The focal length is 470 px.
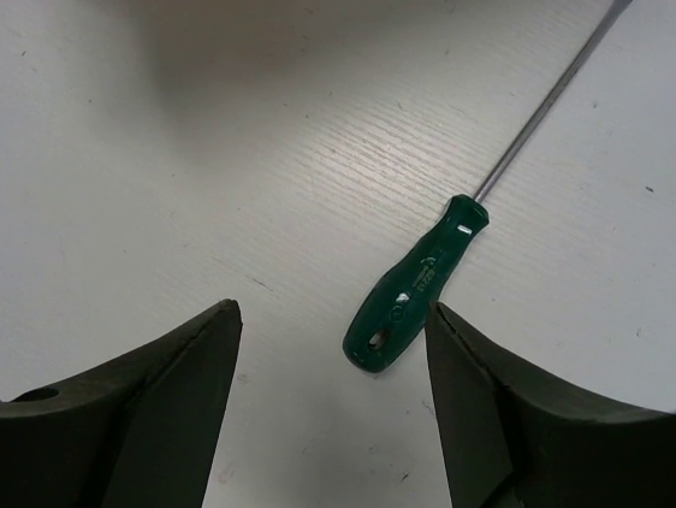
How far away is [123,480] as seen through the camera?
0.076 m

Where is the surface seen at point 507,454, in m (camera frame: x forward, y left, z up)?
(0.074, -0.027, -0.032)

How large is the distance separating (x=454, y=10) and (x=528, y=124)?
7.3cm

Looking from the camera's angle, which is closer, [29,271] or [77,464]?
[77,464]

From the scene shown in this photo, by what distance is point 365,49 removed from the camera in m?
0.251

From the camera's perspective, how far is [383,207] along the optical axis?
0.248m

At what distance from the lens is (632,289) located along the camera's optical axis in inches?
9.24

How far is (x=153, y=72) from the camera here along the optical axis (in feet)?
0.861

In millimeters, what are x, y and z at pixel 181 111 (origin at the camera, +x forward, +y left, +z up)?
(260, 86, 78)

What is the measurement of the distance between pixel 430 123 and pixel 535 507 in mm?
210

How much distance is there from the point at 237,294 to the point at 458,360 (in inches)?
6.65

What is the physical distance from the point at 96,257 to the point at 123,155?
0.189ft

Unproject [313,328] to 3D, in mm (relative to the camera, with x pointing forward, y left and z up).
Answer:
(250, 13, -39)

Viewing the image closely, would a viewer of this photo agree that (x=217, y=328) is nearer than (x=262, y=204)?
Yes

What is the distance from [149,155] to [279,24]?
0.330 ft

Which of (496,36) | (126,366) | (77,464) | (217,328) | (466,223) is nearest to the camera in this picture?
(77,464)

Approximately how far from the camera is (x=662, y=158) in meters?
0.235

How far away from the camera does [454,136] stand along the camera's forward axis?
0.806ft

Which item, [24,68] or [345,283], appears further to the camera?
[24,68]

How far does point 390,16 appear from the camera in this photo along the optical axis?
25.1cm

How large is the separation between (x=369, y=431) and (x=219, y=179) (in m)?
0.156

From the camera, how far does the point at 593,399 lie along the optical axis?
0.250 ft

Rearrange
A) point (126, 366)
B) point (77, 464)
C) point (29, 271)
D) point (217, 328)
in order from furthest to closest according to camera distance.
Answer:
point (29, 271) → point (217, 328) → point (126, 366) → point (77, 464)
